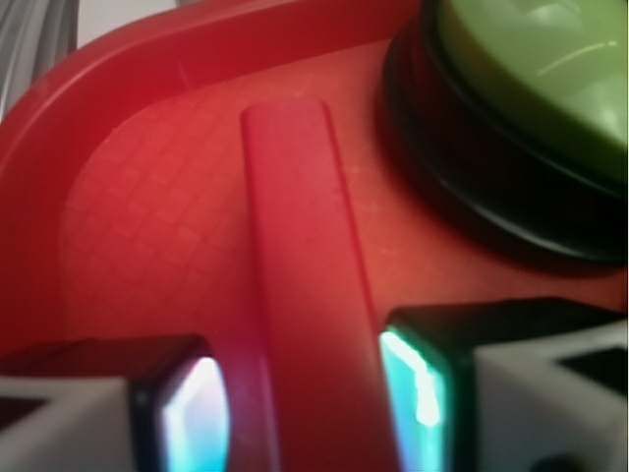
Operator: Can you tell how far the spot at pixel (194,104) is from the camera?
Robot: 3.6 inches
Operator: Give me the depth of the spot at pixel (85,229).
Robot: 3.2 inches
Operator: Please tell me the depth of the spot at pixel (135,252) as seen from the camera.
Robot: 3.1 inches
